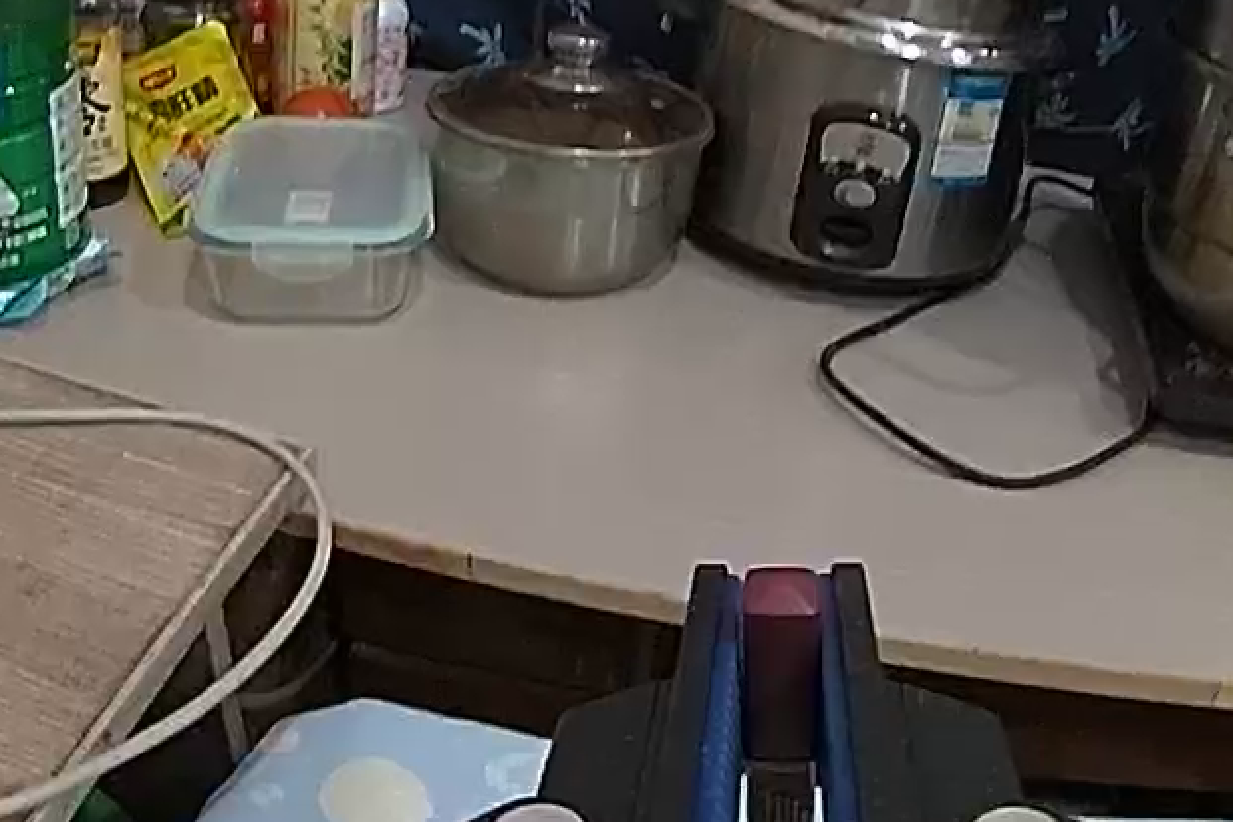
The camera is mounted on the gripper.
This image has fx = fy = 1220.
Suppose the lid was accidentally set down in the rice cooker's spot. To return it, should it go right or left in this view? left
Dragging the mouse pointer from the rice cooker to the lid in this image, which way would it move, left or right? left
